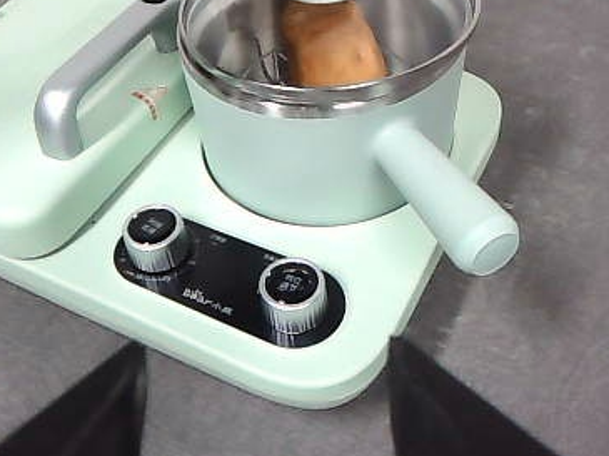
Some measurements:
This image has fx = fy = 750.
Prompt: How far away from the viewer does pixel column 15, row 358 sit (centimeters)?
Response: Roughly 43.3 cm.

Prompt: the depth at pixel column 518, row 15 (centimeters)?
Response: Roughly 61.5 cm.

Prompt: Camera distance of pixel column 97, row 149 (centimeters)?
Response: Roughly 41.8 cm.

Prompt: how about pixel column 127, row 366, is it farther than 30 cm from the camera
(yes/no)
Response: No.

